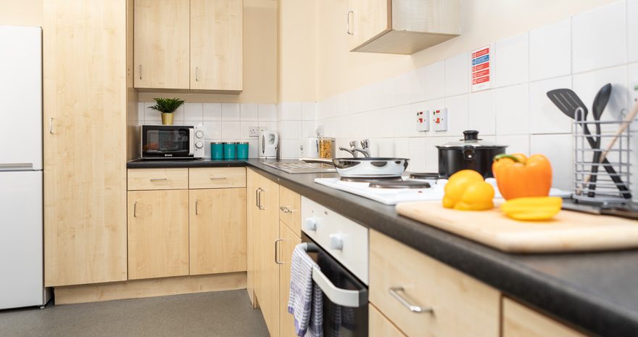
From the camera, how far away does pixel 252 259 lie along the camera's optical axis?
9.18 ft

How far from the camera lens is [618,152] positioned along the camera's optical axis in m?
1.03

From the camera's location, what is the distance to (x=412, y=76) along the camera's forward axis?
201 centimetres

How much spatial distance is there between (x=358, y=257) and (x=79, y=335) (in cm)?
211

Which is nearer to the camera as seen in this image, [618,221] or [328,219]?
[618,221]

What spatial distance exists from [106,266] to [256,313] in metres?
1.07

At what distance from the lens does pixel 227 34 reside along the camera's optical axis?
11.1 feet

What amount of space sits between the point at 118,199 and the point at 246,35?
5.61 ft

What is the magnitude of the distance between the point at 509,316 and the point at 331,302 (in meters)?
0.65

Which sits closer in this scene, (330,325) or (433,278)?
(433,278)

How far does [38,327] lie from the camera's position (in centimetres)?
251

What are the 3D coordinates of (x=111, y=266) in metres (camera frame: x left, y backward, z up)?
(1.38, -2.93, -0.65)

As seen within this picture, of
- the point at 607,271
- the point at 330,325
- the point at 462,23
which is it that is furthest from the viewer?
the point at 462,23

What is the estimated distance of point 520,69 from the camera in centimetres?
136

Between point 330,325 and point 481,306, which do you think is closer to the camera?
point 481,306

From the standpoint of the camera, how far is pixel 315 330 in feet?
3.88

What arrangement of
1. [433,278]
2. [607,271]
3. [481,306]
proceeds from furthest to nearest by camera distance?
[433,278] → [481,306] → [607,271]

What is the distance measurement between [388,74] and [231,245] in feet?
5.49

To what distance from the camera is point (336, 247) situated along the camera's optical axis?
1.11 meters

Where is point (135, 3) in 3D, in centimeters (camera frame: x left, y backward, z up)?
(133, -321, 119)

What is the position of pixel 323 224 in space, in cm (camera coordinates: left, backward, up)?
(-1, -125, -16)

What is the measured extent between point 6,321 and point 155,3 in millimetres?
2297

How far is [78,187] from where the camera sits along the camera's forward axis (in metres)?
2.86
